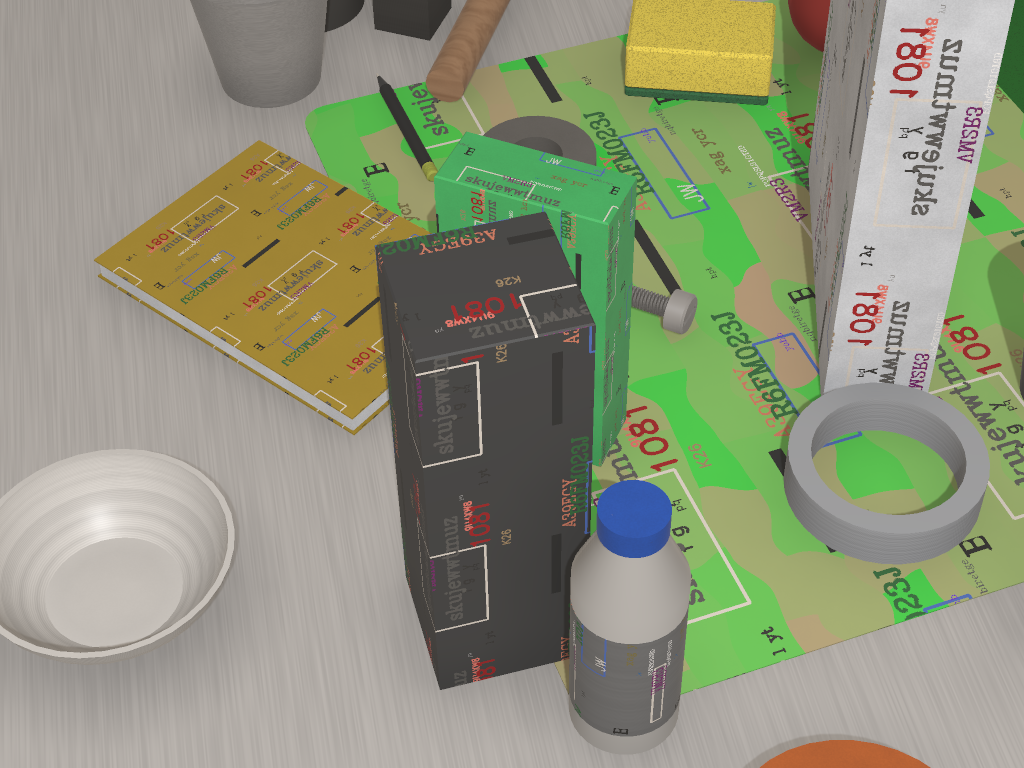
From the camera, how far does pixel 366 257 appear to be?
1.026 m

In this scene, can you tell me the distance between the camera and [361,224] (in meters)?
1.045

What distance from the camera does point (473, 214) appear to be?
33.26 inches

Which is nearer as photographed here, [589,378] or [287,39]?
[589,378]

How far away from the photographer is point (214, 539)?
0.881 metres

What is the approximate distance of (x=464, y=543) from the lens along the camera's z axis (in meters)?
0.771

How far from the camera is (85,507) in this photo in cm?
90.3

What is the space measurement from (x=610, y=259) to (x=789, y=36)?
1.344ft

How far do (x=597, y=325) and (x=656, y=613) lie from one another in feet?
0.551

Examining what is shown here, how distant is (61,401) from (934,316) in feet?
1.493

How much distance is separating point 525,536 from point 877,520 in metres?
0.197

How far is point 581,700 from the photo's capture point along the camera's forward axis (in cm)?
80.6

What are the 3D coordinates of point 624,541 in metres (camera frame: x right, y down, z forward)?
(0.045, 0.062, 0.725)

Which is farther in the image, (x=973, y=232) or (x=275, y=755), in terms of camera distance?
(x=973, y=232)

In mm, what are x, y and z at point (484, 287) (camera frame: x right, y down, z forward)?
(-11, -37, 712)

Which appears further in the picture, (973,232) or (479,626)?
(973,232)

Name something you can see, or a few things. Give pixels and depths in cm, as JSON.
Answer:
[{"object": "sponge", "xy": [700, 50], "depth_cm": 111.3}, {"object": "bowl", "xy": [110, 555], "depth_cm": 89.7}]

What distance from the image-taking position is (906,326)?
0.914 m
